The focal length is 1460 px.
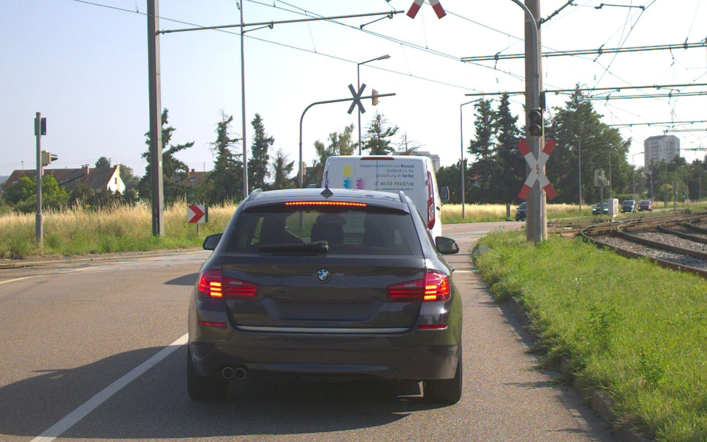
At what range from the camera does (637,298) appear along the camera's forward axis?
15364 millimetres

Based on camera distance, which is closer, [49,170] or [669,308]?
[669,308]

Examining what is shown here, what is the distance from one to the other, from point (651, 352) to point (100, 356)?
4751 millimetres

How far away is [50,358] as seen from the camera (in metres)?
12.5

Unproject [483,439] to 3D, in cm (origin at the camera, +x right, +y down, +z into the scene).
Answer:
(79, 132, 892)

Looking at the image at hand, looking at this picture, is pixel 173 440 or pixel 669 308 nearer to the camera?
pixel 173 440

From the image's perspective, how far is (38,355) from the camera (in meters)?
12.8

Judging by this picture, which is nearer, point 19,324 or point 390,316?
point 390,316

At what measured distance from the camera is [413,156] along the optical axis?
22.4 meters

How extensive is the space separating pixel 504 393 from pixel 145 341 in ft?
14.6

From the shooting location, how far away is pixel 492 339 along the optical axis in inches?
571

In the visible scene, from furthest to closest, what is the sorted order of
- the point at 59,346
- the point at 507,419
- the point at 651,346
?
the point at 59,346
the point at 651,346
the point at 507,419

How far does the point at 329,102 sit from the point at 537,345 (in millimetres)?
46659

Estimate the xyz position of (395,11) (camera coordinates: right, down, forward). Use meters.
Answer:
(1.07, -5.25, 36.86)

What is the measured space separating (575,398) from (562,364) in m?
1.55

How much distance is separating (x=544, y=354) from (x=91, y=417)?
504cm

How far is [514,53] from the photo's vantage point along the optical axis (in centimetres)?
6172

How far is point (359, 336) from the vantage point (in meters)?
9.04

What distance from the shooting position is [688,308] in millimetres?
13515

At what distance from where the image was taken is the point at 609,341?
11338mm

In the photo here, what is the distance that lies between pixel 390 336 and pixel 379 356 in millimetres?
143

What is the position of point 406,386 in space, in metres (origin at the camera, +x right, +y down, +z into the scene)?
(0.36, 1.11, 9.87)

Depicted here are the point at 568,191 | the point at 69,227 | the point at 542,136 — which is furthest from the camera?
the point at 69,227
